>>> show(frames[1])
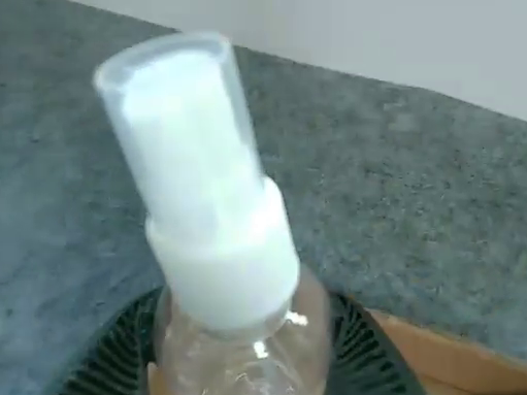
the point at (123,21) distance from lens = 334 mm
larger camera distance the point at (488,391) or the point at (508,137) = The point at (508,137)
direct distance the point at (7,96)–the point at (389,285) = 257 mm
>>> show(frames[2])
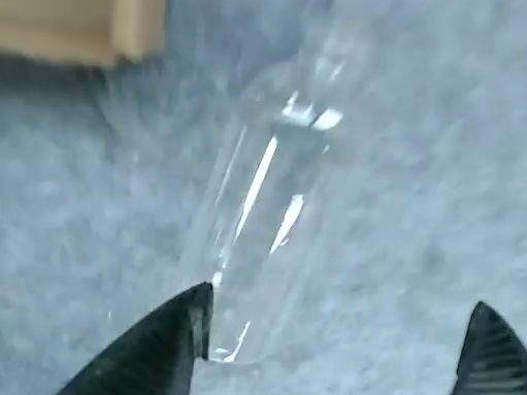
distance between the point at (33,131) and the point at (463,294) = 172 mm
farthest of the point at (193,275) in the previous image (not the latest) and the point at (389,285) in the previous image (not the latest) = The point at (389,285) in the previous image (not the latest)
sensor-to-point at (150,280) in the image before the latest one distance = 229 mm
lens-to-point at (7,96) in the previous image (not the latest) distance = 296 mm
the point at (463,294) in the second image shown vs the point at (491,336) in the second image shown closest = The point at (491,336) in the second image shown
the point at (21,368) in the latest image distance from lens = 199 mm
